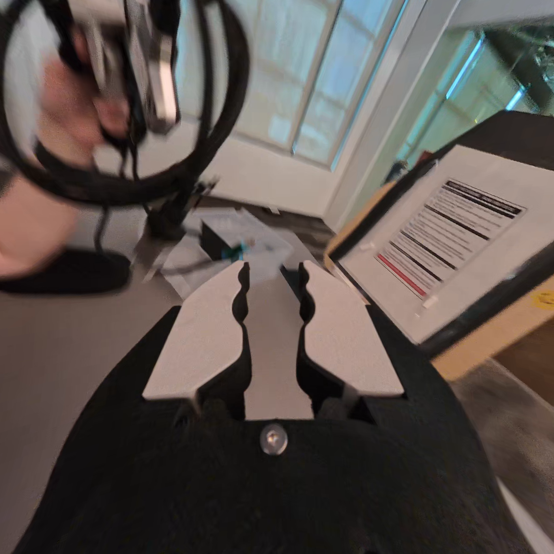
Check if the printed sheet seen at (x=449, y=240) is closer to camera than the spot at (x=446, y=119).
yep
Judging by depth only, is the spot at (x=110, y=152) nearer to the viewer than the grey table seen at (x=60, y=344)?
nope
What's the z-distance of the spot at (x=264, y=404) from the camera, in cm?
It's about 36.3cm away.
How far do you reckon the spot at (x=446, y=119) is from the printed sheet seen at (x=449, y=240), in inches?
I'd say 185.2in.
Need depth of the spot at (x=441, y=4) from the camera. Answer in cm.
The depth is 237.4cm.
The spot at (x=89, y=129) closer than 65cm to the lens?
yep
